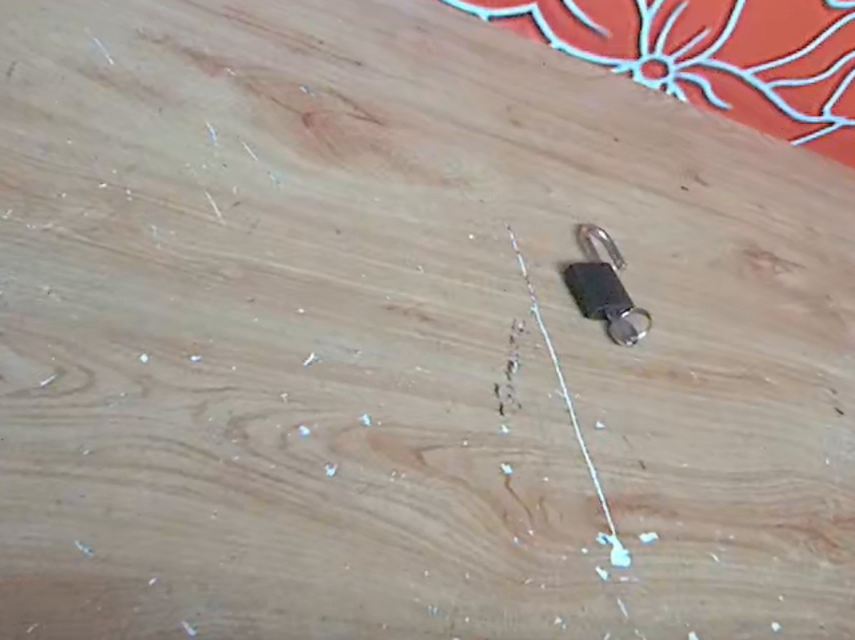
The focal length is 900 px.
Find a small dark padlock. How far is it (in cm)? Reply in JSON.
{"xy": [598, 284], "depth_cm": 47.6}
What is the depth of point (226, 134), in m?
0.425
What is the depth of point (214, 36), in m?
0.467
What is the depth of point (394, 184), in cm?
46.3
